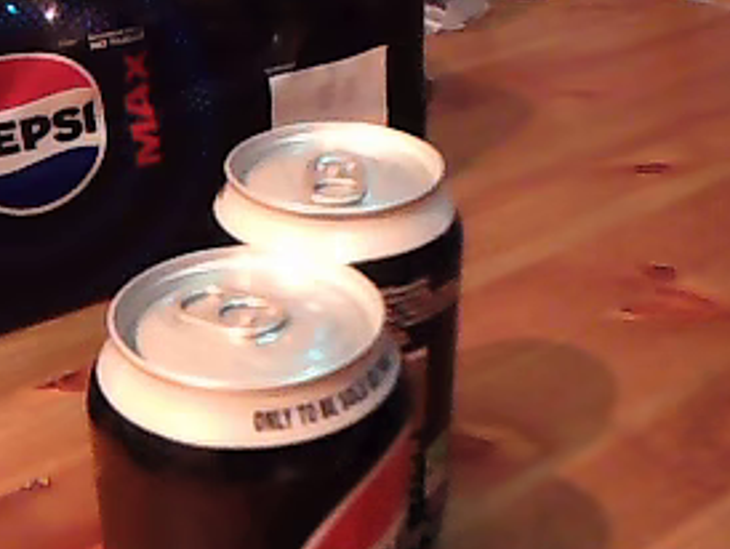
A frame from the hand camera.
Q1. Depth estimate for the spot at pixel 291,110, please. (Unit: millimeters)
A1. 487 millimeters

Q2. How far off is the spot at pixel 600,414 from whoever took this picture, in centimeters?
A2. 40.3 centimeters

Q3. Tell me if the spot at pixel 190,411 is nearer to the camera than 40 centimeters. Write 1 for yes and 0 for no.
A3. 1

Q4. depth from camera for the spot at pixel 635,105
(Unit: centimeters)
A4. 65.9 centimeters

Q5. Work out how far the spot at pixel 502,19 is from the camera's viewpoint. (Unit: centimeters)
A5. 79.0 centimeters

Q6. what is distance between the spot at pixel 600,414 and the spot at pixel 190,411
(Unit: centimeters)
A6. 22.0 centimeters

